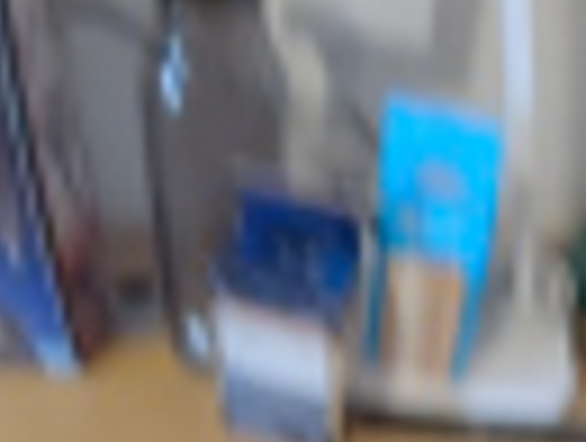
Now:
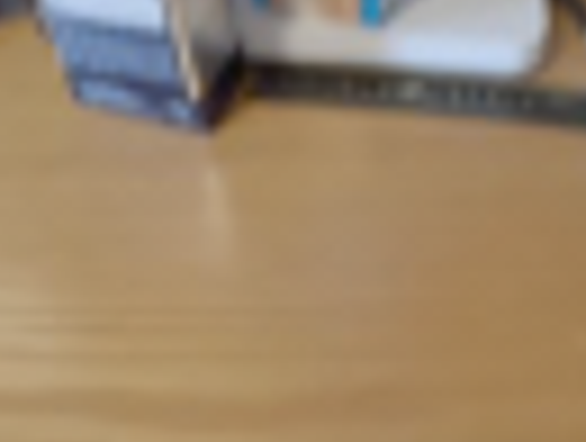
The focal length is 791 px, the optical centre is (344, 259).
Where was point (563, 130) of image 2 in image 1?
out of view
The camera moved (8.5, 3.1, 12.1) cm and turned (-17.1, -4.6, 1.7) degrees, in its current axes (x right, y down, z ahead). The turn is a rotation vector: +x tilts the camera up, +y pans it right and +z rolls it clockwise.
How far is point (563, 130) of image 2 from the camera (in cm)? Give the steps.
Match in image 1: out of view, so can't triangulate
Depth by eye ≈ 31.1 cm
